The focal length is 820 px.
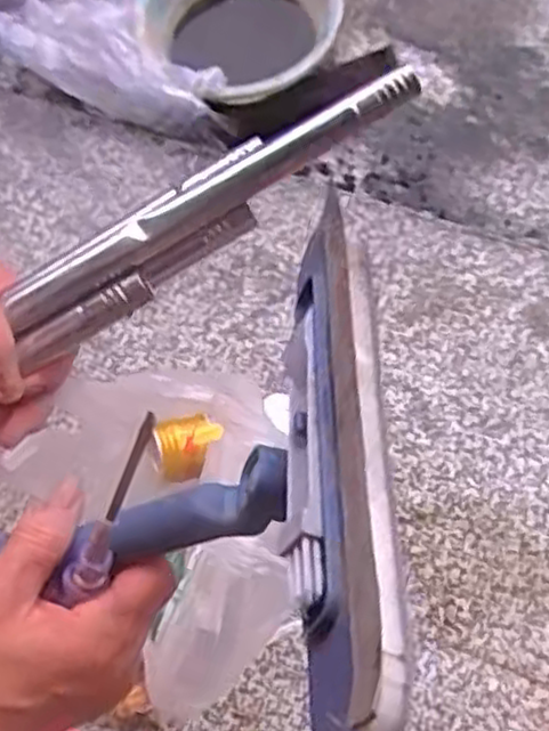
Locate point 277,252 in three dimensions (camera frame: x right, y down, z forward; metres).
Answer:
(0.008, -0.166, 1.249)

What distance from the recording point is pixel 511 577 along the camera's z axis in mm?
1051

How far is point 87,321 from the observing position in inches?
15.97

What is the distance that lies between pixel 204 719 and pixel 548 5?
1.265 meters

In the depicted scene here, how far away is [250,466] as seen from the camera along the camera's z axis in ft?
1.073

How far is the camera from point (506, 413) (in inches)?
44.67

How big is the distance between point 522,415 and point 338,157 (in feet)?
1.704

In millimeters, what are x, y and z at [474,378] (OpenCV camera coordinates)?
(288, 21, 1157)

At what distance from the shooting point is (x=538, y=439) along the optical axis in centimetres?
111.5

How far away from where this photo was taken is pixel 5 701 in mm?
324

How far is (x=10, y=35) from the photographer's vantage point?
133.7cm

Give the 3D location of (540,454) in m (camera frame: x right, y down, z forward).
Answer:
(0.371, 0.126, 1.107)

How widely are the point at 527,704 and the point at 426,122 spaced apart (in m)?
0.901

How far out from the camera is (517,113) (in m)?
1.355

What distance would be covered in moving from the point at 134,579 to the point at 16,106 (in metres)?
1.225

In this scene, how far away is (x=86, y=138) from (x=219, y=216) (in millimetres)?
1041

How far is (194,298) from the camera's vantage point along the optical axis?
123.4 centimetres
